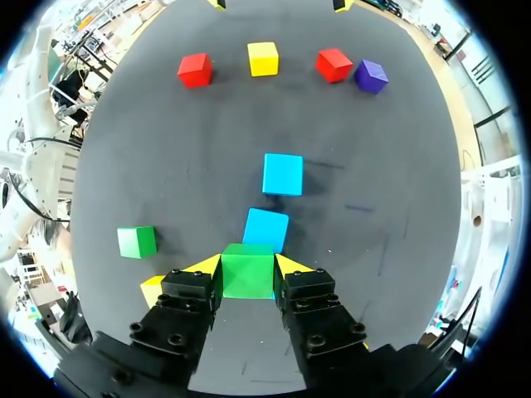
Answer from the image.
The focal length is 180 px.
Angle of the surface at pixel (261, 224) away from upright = 89°
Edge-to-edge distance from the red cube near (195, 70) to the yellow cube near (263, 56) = 4.5 cm
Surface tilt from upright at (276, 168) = 90°
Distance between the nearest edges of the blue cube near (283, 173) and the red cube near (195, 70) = 11.8 cm
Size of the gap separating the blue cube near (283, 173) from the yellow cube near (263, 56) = 10.4 cm
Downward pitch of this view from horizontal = 88°
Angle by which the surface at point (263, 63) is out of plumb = 5°
